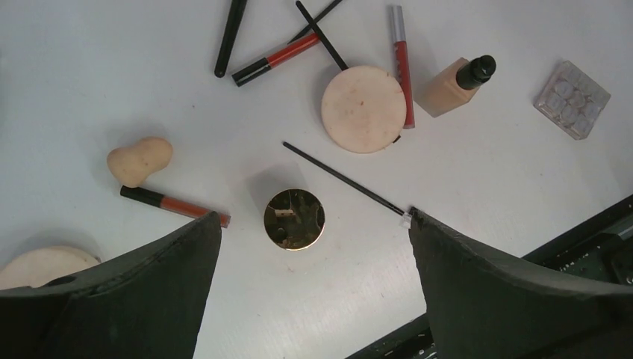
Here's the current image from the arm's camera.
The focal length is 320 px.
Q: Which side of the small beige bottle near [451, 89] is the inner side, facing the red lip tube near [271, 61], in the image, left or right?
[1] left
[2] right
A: 1
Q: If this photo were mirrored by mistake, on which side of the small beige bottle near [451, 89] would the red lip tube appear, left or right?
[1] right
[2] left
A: 1
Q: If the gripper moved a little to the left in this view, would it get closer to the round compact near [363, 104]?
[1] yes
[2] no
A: 2
